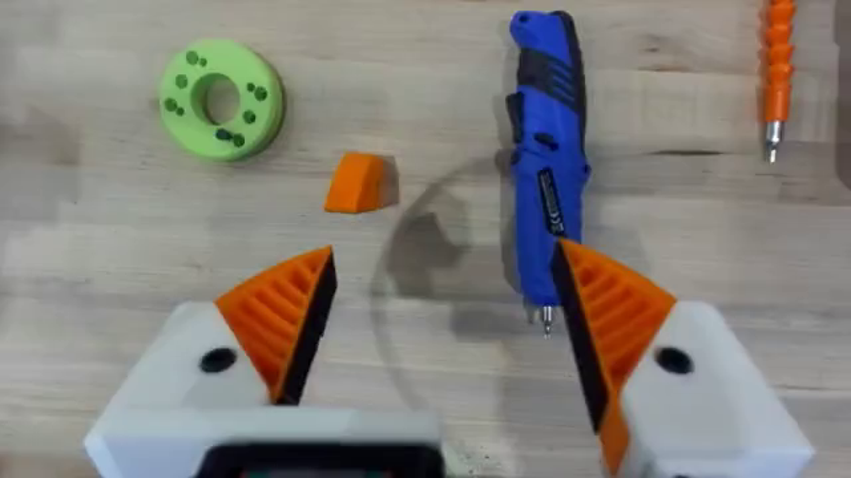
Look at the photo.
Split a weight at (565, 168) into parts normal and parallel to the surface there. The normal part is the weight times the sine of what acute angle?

75°

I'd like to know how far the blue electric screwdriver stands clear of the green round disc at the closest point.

163 millimetres

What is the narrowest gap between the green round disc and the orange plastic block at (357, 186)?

67 millimetres

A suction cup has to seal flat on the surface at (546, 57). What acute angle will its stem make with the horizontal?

80°

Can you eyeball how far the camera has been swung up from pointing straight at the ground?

7°

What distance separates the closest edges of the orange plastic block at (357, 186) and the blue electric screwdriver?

90 millimetres

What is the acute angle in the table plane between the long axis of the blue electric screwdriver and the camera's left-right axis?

87°

